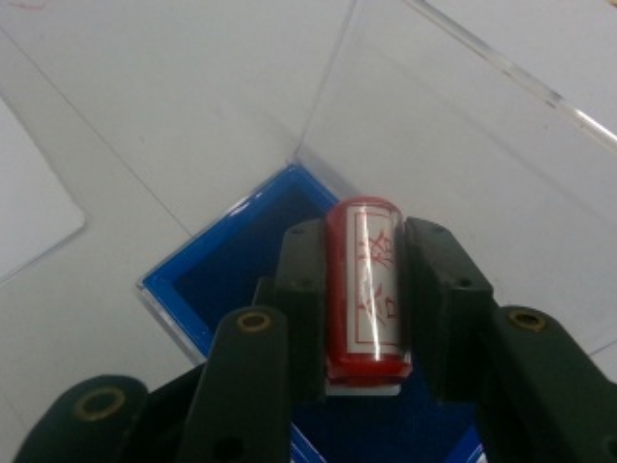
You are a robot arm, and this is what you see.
Farther one, the point at column 467, row 163 or the blue ink pad box at column 213, row 263?
The point at column 467, row 163
Farther one, the point at column 413, row 172 or the red stamp at column 363, row 284?
The point at column 413, row 172
Farther one, the point at column 560, row 24 or the point at column 552, row 350?
The point at column 560, row 24
Measure the blue ink pad box at column 213, row 263 to the red stamp at column 363, row 284, straight line. Roughly is fine.
92 mm
Find the distance between the point at column 413, row 172 and the point at column 467, row 163. Roughly is fine.
30 mm
The point at column 26, row 190 to the point at column 560, row 24, how far? Roughly is fine.
315 mm
What depth does the camera see the point at column 126, row 159 at? Roughly is fine.
207 mm
